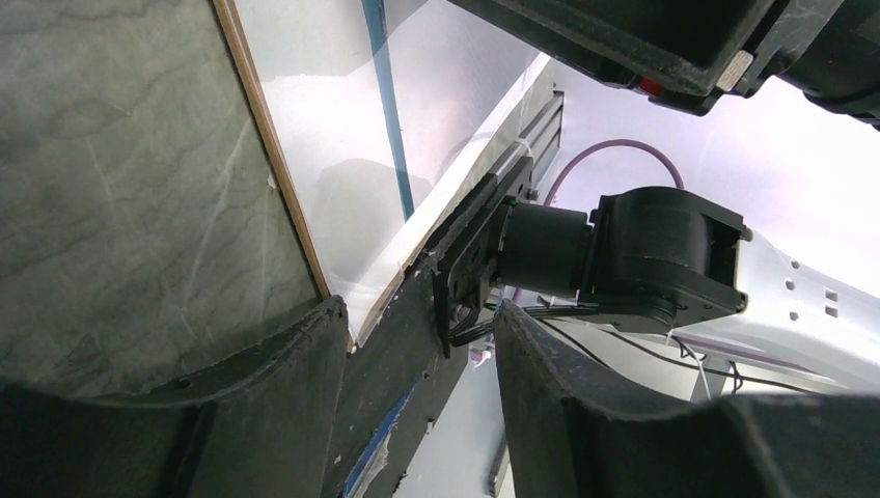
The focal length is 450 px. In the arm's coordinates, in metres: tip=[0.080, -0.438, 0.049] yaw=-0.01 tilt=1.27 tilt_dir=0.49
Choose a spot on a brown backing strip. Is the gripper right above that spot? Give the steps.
Brown backing strip: at (298, 218)
Going straight down, the gripper lands at: (337, 288)
Gap right in the image: about -0.016 m
Gap up in the image: about 0.032 m
Image right, in the arm's axes = (cos(yaw), sin(yaw)) = (cos(-0.01), sin(-0.01)) = (1.000, -0.010)
Image up, in the arm's axes = (-sin(yaw), cos(yaw)) = (0.010, 1.000)
Move = gap right * image right + gap up * image up = -0.016 * (1.000, -0.010) + 0.032 * (0.010, 1.000) = (-0.016, 0.032) m
New position = tip + move = (0.080, -0.438) + (-0.016, 0.032) = (0.064, -0.406) m
Distance to move = sqrt((-0.016)^2 + 0.032^2) = 0.036 m
Lined up (within 0.02 m)? 0.036 >= 0.02, so no
